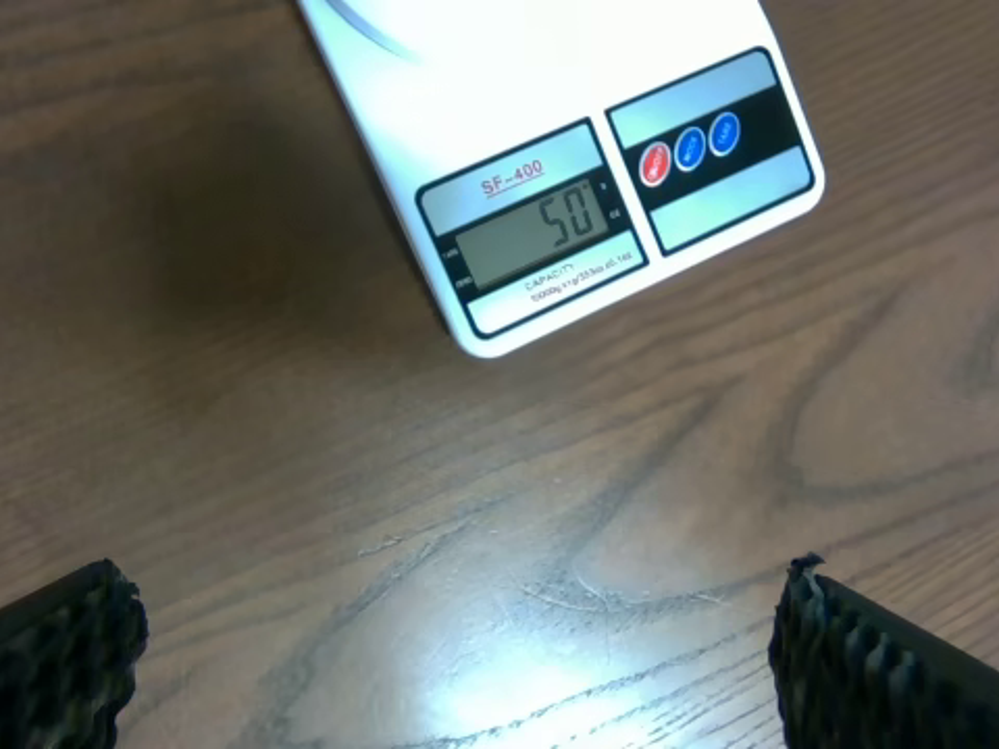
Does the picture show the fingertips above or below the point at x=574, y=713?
Above
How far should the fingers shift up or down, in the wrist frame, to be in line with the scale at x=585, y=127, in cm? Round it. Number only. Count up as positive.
5
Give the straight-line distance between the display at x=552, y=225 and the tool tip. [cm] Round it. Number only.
16
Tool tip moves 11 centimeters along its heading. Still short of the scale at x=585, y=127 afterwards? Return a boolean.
True
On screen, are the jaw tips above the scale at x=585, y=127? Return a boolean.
False
